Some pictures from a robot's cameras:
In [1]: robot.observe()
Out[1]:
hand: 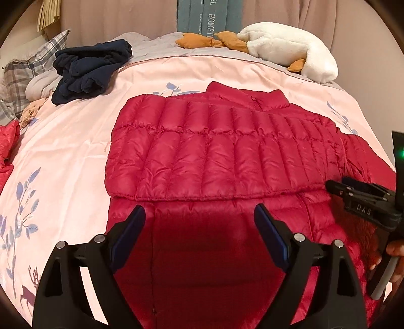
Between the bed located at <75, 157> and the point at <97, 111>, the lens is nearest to the bed located at <75, 157>.
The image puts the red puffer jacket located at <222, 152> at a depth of 7.0 inches.
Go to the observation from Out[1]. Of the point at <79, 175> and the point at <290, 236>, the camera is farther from the point at <79, 175>.
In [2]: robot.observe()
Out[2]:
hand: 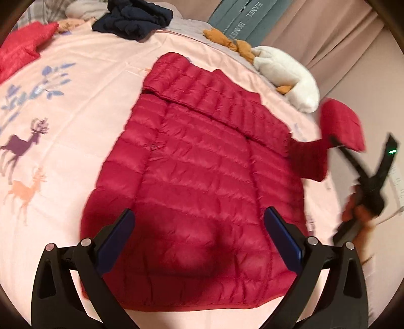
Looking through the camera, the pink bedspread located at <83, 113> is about 7.2 inches away.
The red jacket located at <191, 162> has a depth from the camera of 8.2 inches.
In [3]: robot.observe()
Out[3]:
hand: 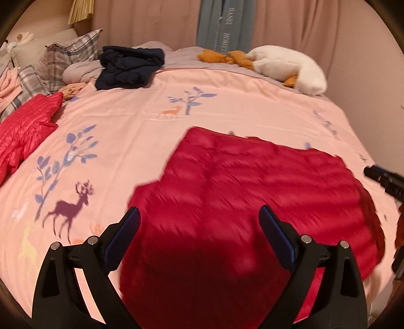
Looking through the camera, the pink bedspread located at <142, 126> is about 13.7 inches away.
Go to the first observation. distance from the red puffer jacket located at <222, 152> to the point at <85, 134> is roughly 10.6 inches
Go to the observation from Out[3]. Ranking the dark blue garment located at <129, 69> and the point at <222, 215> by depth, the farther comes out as the dark blue garment located at <129, 69>.
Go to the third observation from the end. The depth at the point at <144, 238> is 5.0 inches.
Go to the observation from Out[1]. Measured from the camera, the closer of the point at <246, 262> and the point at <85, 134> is the point at <246, 262>.
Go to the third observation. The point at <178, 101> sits 18.0 inches from the camera.
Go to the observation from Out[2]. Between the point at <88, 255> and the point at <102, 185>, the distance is 4.0 inches.
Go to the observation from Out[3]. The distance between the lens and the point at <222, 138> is 9.1 inches.
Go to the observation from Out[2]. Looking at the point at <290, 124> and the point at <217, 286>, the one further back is the point at <290, 124>.
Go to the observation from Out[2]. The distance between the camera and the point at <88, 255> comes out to 2.0 inches.
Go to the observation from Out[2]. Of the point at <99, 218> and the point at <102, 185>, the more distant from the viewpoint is the point at <102, 185>.
